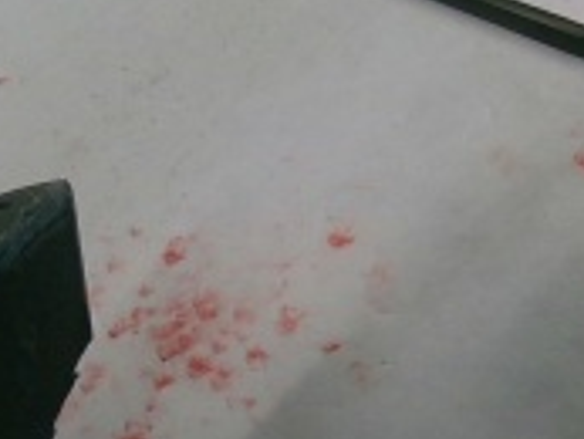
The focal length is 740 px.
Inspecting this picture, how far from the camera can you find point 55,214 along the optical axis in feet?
0.32

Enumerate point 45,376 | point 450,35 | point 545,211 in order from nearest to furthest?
point 45,376 → point 545,211 → point 450,35

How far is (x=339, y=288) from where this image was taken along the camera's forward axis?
13.0 cm

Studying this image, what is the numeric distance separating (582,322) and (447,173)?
0.123 feet

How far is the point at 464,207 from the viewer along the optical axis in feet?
0.43

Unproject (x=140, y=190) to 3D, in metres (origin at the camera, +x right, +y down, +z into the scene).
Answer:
(-0.031, -0.006, 0.154)

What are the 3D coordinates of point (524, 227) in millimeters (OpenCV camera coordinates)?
(41, 2, 127)

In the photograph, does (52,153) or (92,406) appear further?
(52,153)

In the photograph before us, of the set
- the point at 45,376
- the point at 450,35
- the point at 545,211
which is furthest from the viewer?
the point at 450,35

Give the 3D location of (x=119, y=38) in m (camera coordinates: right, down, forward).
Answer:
(-0.041, -0.043, 0.182)

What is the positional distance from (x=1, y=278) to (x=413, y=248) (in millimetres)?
73

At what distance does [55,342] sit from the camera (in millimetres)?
95

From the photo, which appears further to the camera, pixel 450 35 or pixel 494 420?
pixel 450 35

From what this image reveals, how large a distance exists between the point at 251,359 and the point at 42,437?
0.04 metres

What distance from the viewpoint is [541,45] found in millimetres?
147

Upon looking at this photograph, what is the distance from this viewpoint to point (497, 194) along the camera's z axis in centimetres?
13.2

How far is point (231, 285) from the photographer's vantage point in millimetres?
136

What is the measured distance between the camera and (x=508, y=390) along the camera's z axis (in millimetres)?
112

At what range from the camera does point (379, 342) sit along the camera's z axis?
0.12 metres

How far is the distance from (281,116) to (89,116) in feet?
0.15

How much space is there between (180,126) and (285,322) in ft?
0.18

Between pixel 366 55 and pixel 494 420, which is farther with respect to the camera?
pixel 366 55
